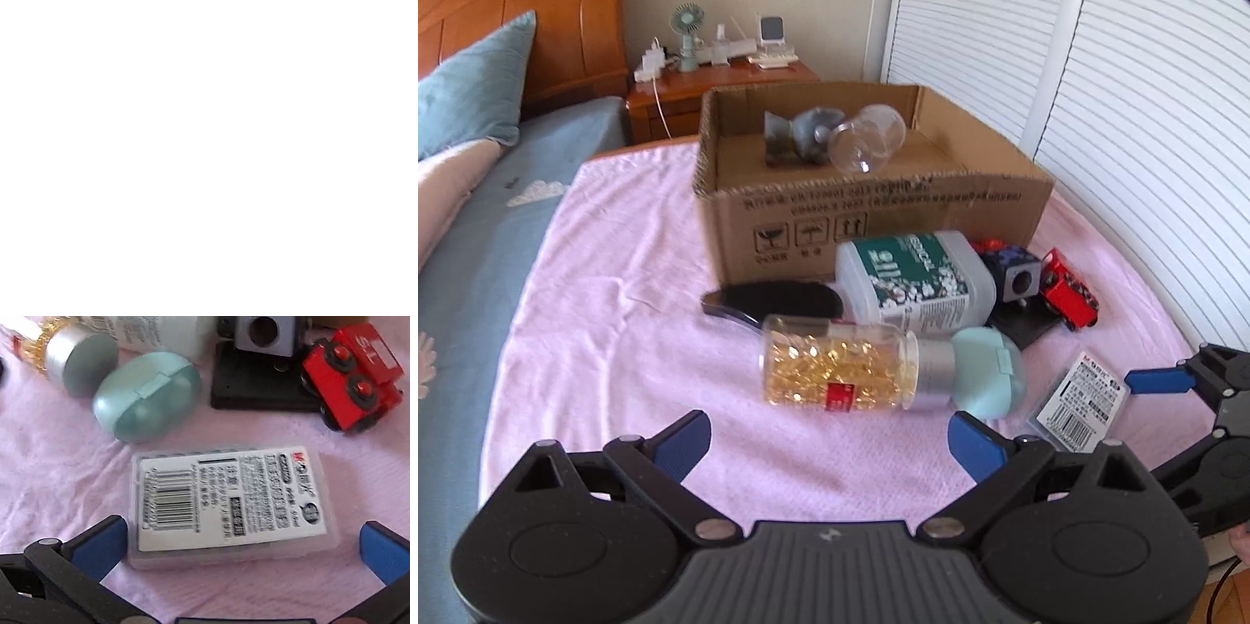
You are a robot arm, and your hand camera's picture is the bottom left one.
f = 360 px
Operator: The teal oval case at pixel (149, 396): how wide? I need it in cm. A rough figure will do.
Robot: 6 centimeters
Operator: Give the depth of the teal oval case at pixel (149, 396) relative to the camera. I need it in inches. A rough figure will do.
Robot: 7 inches
